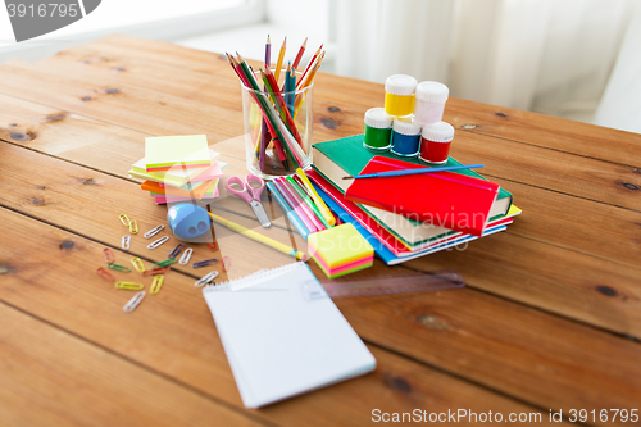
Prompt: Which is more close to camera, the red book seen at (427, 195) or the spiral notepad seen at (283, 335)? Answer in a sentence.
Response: It looks like the spiral notepad is nearer.

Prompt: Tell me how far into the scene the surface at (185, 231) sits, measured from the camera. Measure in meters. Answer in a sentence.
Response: Its depth is about 0.731m.

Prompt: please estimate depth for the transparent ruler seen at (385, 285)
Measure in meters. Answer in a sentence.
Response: It's roughly 0.684m from the lens.

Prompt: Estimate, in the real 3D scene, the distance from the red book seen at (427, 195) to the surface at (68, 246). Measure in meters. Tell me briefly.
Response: About 0.381m, straight-line.

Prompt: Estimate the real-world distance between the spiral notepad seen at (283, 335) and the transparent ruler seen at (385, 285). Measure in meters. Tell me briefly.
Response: Close to 0.120m.

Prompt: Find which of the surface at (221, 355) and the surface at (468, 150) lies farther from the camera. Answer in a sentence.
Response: The surface at (468, 150) sits farther back.

